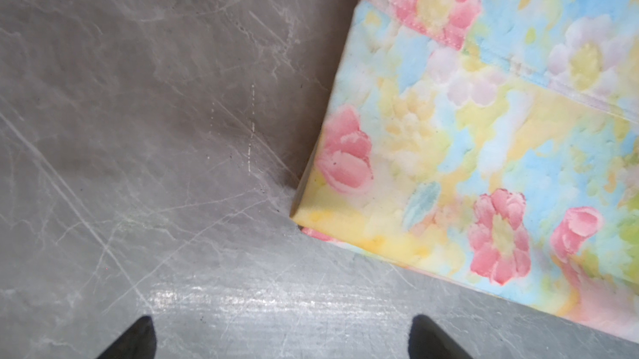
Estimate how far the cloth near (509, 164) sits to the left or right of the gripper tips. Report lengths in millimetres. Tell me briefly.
118 millimeters to the right, roughly.

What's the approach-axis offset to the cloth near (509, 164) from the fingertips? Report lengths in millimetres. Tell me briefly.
Roughly 76 millimeters ahead of the tips.

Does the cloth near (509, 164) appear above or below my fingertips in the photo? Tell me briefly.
The cloth near (509, 164) appears above the fingertips in the photo.

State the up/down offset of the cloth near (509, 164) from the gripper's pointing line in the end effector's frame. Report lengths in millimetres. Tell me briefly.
A correction of 20 millimeters up.

